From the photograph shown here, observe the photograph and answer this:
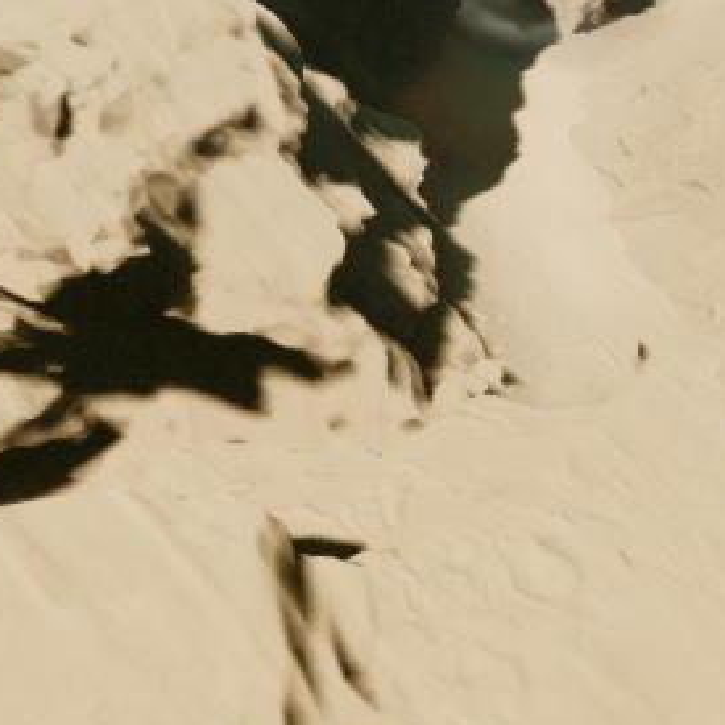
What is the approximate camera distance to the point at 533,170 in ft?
146

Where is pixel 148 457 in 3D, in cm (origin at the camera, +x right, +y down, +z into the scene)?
(-603, 299, 2697)

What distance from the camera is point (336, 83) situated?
34940mm

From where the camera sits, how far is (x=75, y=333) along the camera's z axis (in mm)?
24006

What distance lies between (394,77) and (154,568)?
1654 inches

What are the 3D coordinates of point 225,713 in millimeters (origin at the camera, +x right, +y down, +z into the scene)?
(-1197, 3216, 7825)

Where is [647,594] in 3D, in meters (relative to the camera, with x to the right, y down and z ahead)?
(3.54, 2.89, 9.80)

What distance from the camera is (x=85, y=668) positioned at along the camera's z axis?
838 centimetres

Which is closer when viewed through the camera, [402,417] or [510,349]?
[402,417]

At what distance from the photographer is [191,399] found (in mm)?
26223

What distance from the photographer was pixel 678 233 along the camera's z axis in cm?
3668

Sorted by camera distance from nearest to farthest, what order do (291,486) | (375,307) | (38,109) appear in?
(291,486) → (38,109) → (375,307)

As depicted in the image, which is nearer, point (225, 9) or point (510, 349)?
point (225, 9)

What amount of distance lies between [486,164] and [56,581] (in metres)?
39.8

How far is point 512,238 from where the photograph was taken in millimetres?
40375

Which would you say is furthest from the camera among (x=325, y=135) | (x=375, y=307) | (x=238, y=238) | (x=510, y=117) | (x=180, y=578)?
(x=510, y=117)

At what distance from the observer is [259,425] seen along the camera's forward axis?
84.8 feet

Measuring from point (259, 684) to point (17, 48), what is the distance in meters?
18.4

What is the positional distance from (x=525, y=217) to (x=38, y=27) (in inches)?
945

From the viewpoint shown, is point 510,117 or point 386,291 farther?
point 510,117

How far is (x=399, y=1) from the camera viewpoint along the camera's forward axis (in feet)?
152

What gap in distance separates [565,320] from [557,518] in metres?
25.8

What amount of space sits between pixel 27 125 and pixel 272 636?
1613 centimetres
